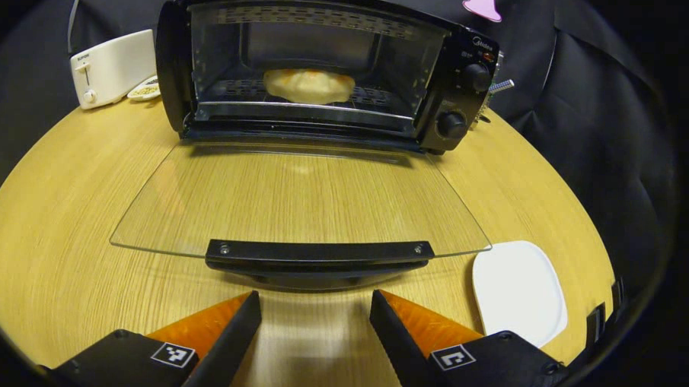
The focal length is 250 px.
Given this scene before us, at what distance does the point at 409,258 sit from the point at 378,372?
0.084 metres

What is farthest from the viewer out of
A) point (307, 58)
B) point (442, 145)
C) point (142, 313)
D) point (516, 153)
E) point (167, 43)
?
point (516, 153)

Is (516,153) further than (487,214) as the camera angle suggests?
Yes

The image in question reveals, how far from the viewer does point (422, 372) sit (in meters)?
0.063

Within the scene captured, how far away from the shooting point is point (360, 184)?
8.71 inches

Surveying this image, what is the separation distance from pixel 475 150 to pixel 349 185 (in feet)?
0.784

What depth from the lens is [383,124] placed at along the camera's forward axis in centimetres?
24.4

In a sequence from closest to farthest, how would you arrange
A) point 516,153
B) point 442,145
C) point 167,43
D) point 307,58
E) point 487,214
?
point 167,43
point 487,214
point 442,145
point 307,58
point 516,153

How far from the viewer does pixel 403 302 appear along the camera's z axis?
0.122 metres

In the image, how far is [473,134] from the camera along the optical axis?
38.0cm

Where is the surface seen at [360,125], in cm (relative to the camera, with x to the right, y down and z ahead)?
(1.7, -7.9, 24.1)

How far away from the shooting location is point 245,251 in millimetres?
112

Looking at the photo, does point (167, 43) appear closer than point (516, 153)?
Yes

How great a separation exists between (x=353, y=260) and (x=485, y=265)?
12.7cm

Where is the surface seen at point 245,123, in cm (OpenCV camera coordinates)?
(-9.5, -7.8, 21.4)

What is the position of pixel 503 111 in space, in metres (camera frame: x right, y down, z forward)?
(0.617, -0.357, 0.737)

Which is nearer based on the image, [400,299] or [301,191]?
[400,299]

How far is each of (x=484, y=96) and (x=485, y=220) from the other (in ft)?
0.489

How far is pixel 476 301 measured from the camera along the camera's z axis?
15.2cm

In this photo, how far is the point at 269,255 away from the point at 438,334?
9.4cm

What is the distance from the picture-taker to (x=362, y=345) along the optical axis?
0.119m

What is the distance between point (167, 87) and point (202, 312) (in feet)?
0.693

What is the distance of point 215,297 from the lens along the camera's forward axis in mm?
121
